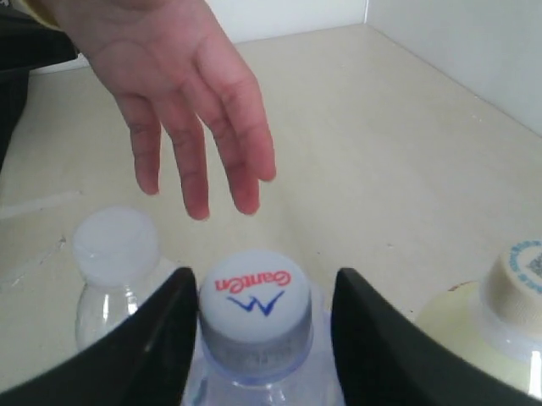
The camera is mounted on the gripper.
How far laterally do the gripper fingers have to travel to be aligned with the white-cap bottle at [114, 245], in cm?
6.0 cm to the left
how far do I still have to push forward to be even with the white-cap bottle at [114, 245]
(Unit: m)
0.047 m
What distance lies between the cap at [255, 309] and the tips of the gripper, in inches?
0.3 in
